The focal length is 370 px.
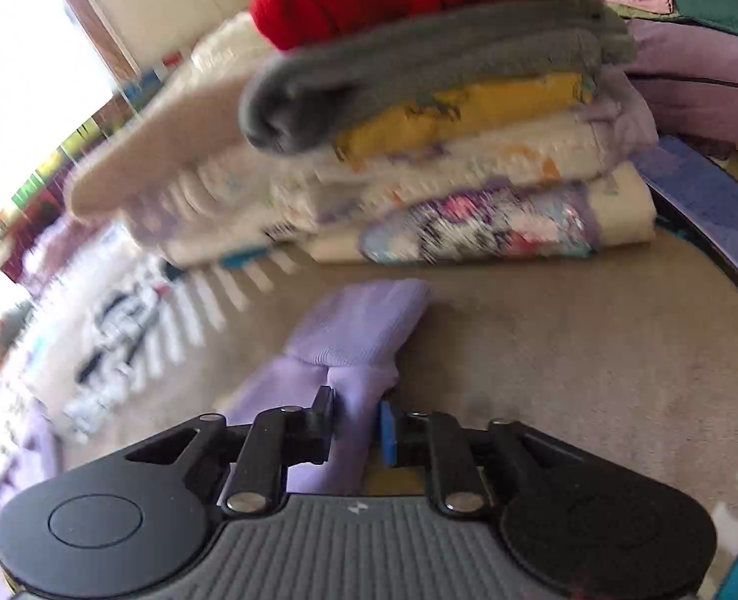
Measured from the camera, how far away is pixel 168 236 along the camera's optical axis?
275 millimetres

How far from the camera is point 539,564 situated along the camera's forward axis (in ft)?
0.13

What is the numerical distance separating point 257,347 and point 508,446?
7.04 inches

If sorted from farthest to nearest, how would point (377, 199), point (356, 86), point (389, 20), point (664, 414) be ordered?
point (377, 199) → point (356, 86) → point (389, 20) → point (664, 414)

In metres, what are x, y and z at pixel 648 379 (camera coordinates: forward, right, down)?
(0.110, 0.107, 0.030)

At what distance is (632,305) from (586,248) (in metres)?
0.04

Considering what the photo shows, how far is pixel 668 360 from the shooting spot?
4.30 inches

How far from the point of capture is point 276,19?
0.13 m

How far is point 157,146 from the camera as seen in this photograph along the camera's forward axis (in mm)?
219

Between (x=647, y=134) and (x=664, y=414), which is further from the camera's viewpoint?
(x=647, y=134)

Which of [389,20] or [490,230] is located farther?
[490,230]

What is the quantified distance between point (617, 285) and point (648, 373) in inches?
1.87

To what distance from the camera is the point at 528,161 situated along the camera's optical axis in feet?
0.53

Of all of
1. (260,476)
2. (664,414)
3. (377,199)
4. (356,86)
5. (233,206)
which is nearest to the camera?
(260,476)

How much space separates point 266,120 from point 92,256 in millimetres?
935

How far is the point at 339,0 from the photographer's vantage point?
126 mm

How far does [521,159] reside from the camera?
16.3 centimetres

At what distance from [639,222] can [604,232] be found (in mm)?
19

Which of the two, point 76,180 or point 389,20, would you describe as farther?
point 76,180

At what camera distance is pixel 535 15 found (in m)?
0.12

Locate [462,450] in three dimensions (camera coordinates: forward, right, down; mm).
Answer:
(74, 20, 32)

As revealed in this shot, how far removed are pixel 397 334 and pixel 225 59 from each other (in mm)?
748

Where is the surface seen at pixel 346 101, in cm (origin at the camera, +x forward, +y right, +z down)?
(16.8, -1.1, -10.0)
